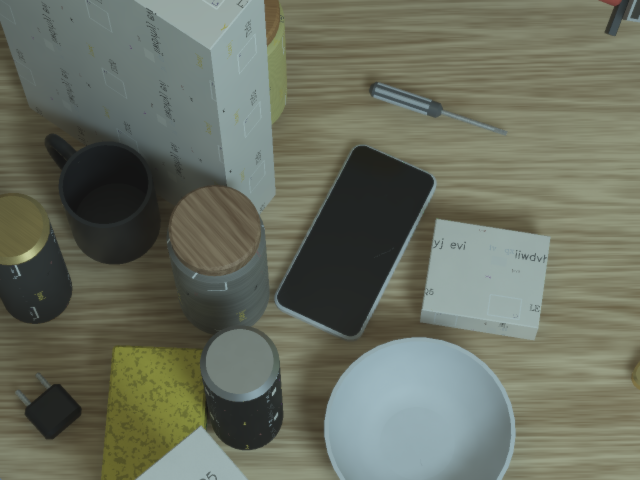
please estimate depth for the box seen at 485,279
In m, please. No need to be exact.
approx. 1.4 m
How far from the camera would you say the mug seen at 107,198 is? In m, please. No need to be exact.
approx. 1.4 m
Has the spot at pixel 275,82 got more than 1 m of space between it and the camera? Return a boolean.
true
